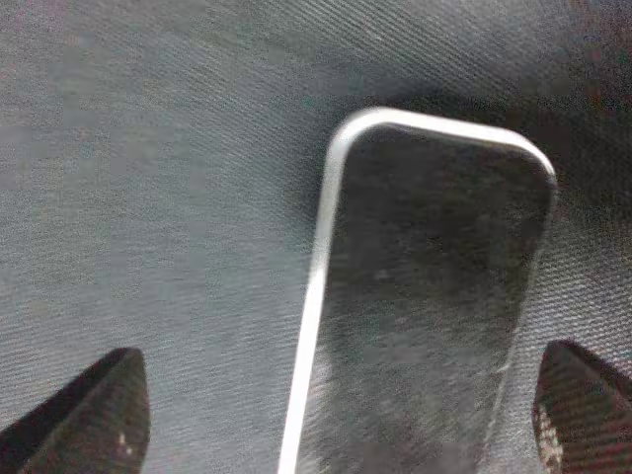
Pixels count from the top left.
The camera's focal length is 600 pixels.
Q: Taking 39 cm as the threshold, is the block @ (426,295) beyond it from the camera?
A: no
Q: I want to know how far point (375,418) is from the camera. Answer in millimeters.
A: 186 mm
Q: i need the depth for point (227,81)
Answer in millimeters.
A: 181 mm
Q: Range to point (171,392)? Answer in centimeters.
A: 21.2 cm
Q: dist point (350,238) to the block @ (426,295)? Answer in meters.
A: 0.029 m
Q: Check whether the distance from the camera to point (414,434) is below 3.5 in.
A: no
